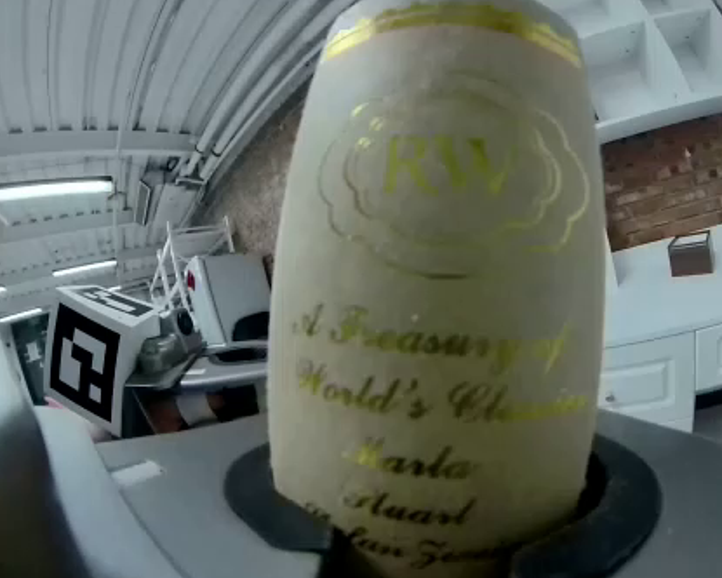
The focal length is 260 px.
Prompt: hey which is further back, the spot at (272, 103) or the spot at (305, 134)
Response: spot at (272, 103)

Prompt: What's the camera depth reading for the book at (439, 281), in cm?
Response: 4.7

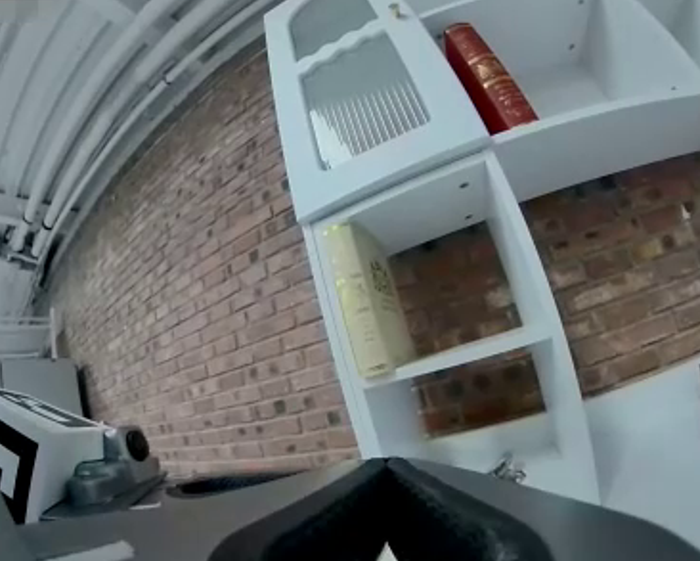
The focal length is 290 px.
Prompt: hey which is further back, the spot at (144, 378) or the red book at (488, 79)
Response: spot at (144, 378)

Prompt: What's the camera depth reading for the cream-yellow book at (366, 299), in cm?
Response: 38.7

